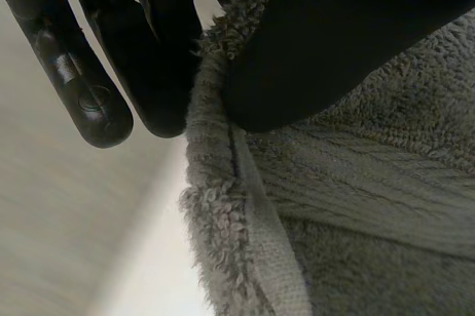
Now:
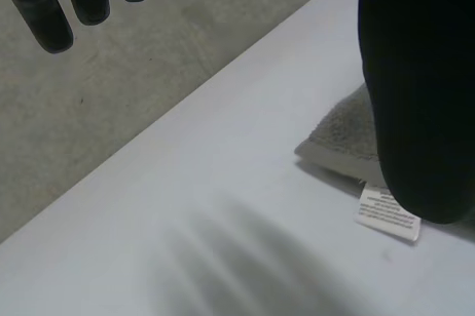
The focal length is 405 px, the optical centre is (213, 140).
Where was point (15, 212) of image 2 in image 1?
[109, 256]
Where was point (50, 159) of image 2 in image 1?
[119, 195]
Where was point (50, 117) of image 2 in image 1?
[102, 156]
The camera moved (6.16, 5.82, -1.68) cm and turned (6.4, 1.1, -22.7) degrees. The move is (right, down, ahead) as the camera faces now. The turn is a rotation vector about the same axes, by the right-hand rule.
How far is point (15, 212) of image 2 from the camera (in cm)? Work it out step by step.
In image 1: (109, 256)
Lens distortion: small
Without the rotation = (109, 256) rotated by (-6.4, -1.1, 22.7) degrees = (50, 253)
Parallax in y = 253 - 212 = 41 px
Pixels from centre = 253 - 140 = 113 px
Depth = (focal length * move down - pixels from centre * move ahead) / parallax = (405 * 5.82 - 113 * (-1.68)) / 41 = (2357.1 - (-189.84)) / 41 = 2546.94 / 41 = 62.1 cm
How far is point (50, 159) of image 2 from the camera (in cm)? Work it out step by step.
In image 1: (119, 195)
Lens distortion: small
Without the rotation = (119, 195) rotated by (-6.4, -1.1, 22.7) degrees = (86, 198)
Parallax in y = 198 - 159 = 39 px
Pixels from centre = 198 - 140 = 58 px
Depth = (focal length * move down - pixels from centre * move ahead) / parallax = (405 * 5.82 - 58 * (-1.68)) / 39 = (2357.1 - (-97.44)) / 39 = 2454.54 / 39 = 62.9 cm
